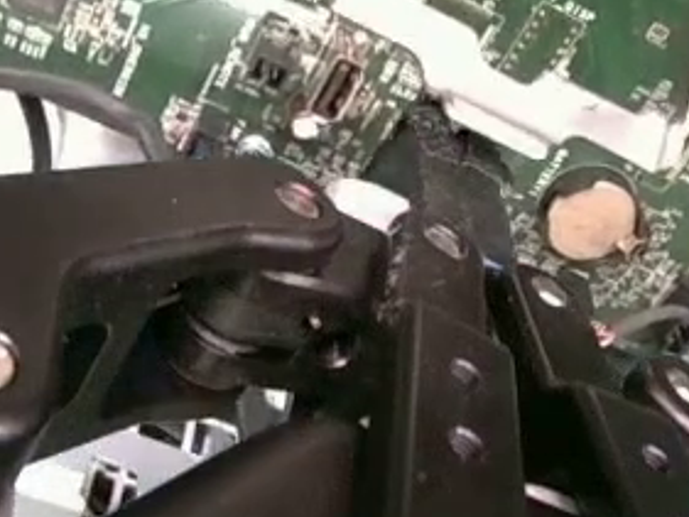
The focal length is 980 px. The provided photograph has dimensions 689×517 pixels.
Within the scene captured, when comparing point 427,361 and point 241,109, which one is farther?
point 241,109

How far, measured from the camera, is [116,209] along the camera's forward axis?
0.096 metres

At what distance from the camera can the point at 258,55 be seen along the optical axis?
19.4 cm

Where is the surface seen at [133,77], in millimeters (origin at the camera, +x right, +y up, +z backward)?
(-43, 37, -198)

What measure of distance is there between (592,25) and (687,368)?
90 mm

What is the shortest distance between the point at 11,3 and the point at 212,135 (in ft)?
0.152

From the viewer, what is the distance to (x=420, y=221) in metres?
0.130

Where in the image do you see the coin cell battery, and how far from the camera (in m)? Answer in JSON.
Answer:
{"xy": [592, 219], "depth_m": 0.209}

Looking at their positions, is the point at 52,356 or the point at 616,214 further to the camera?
the point at 616,214

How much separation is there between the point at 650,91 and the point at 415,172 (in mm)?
75

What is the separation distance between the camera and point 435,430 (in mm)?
82

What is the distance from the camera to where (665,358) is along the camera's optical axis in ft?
0.401

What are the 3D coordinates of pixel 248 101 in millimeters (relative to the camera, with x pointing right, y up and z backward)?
(-20, 32, -200)

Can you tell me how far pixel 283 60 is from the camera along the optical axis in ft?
0.636

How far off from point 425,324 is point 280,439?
0.071 feet

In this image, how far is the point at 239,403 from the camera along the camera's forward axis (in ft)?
0.376

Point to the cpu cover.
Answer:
(452, 62)

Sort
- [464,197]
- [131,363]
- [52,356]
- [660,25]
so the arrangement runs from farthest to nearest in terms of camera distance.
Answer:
[660,25] → [464,197] → [131,363] → [52,356]

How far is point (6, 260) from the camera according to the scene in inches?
3.19
